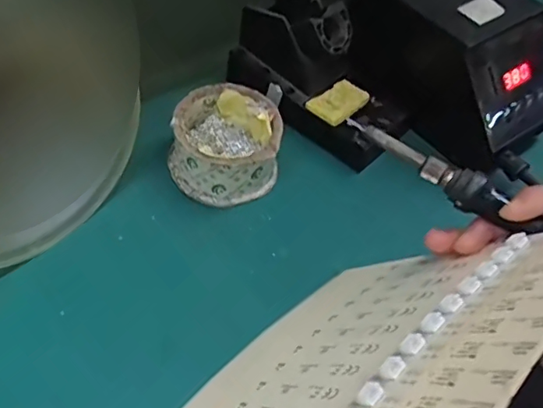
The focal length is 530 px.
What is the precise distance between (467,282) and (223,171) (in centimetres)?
20.8

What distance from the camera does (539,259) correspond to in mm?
244

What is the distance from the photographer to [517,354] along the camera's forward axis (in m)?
0.18

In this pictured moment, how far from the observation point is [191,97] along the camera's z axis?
1.393 feet

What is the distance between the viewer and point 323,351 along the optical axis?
0.885 ft

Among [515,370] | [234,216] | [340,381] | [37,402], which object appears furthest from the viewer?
[234,216]

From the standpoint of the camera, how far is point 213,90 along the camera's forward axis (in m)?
0.43

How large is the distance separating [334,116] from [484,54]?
12.5 centimetres

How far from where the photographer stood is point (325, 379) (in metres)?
0.24

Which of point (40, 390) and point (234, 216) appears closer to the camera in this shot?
point (40, 390)

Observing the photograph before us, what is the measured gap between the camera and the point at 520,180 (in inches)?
17.81

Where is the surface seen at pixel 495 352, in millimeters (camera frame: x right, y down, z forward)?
(78, 52, 189)

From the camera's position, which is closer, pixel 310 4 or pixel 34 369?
pixel 34 369

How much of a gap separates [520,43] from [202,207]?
10.97 inches

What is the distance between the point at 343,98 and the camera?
0.48m

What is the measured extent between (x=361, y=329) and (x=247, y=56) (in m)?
0.31

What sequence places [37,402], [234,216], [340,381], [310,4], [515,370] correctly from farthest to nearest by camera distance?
[310,4] > [234,216] > [37,402] > [340,381] > [515,370]

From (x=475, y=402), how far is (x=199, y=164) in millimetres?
274

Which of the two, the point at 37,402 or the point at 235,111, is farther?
the point at 235,111

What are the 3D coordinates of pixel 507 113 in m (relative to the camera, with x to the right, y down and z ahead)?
(0.192, -0.073, 0.446)

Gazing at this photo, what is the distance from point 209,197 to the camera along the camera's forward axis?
422 mm

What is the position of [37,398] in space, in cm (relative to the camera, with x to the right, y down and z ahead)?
(-14.9, 12.3, 32.6)

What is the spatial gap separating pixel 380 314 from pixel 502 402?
0.11 m
